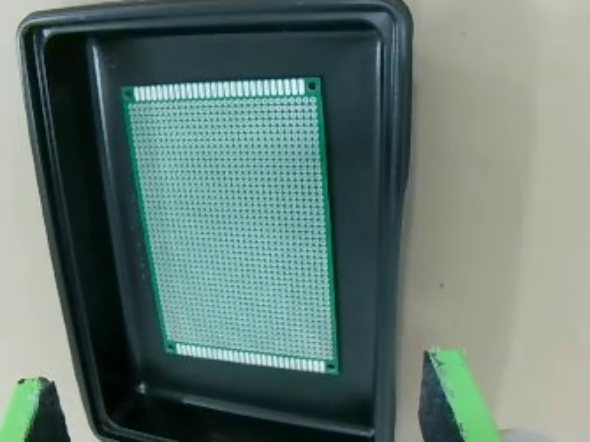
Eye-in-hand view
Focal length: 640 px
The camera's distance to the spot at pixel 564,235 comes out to 20.9 centimetres.
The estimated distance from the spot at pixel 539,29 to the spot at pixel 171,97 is 13.3 centimetres.
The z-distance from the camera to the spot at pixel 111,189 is 25.3 centimetres.
